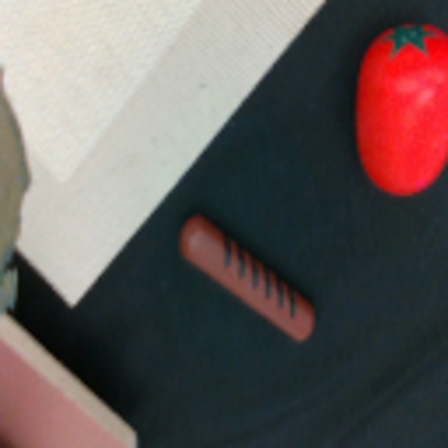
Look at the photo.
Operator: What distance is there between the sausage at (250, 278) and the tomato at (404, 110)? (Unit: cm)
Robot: 12 centimetres
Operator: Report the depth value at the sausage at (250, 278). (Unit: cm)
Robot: 29 centimetres
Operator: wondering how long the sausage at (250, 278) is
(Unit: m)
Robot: 0.11 metres
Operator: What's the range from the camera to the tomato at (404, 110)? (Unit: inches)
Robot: 10 inches
